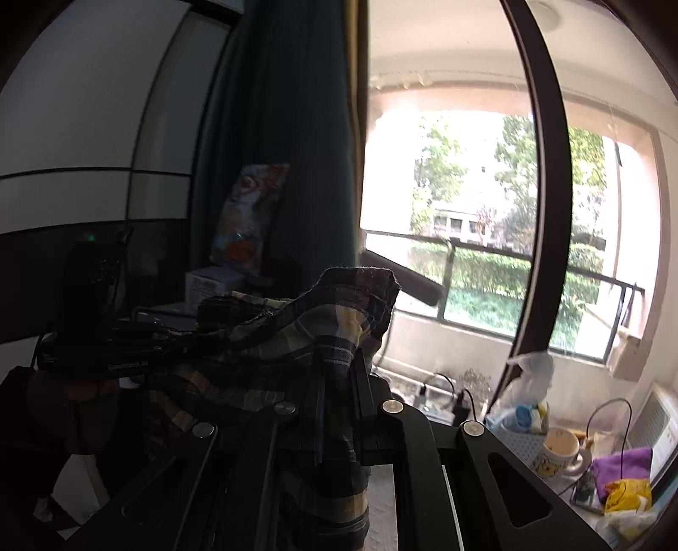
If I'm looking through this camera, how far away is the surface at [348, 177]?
417 millimetres
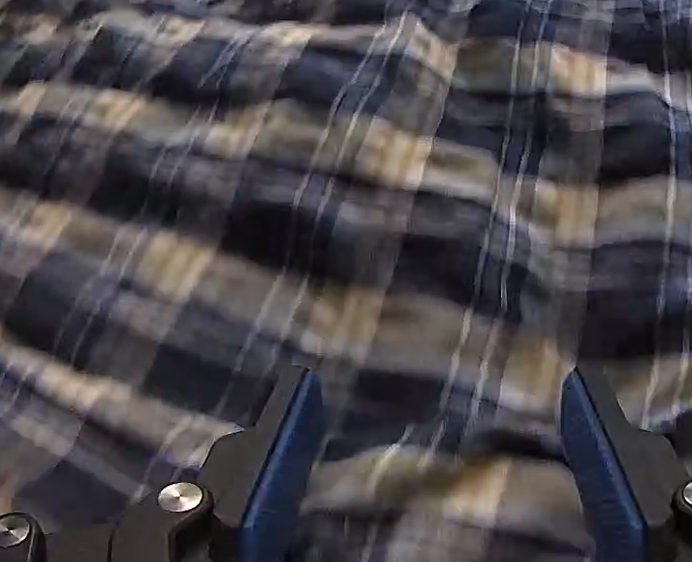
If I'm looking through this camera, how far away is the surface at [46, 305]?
143 millimetres
